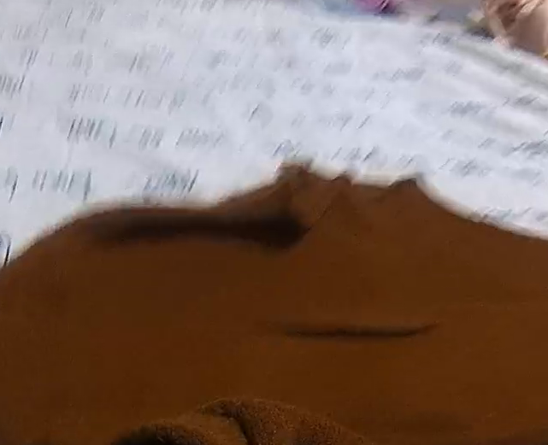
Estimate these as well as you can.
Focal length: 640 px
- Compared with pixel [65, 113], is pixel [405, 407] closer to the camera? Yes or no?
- yes
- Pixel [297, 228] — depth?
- roughly 36.2 centimeters
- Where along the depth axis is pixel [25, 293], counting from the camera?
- roughly 27.4 centimeters
